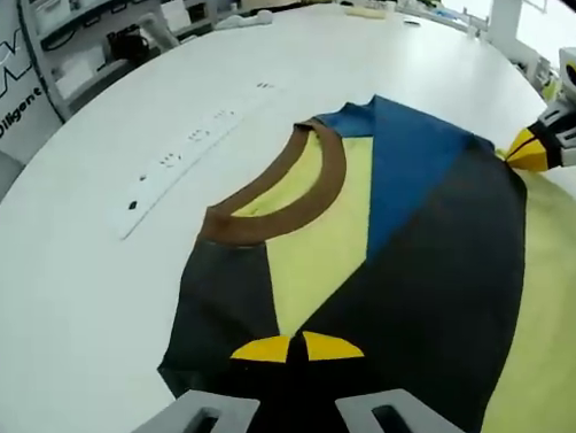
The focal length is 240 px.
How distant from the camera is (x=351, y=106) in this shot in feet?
0.777

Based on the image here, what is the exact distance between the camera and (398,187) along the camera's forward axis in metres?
0.170

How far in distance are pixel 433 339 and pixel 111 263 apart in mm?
233

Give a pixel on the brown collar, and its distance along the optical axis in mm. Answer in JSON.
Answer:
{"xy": [279, 198], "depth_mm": 175}

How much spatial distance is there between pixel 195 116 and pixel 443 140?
28.2 cm

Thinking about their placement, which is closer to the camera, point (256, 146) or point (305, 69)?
point (256, 146)

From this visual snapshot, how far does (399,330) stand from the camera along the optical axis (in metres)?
0.111

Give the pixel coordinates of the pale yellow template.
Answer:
(549, 330)

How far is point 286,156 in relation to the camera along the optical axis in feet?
0.667

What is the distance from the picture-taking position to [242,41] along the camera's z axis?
506 mm

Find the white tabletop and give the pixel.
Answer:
(72, 261)

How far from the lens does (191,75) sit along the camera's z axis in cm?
38.1

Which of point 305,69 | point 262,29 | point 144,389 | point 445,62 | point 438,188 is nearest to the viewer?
point 144,389

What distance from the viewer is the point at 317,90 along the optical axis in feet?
0.921

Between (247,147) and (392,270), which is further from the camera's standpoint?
(247,147)

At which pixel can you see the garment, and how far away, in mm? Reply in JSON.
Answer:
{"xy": [382, 238], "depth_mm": 147}

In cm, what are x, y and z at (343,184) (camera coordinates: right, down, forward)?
(4.1, -2.4, 17.8)

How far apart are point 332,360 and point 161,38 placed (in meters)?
1.638

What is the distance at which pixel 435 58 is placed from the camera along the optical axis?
39.9cm

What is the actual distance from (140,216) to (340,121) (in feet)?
0.677

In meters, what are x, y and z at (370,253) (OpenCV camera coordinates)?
(0.051, 0.022, 0.143)
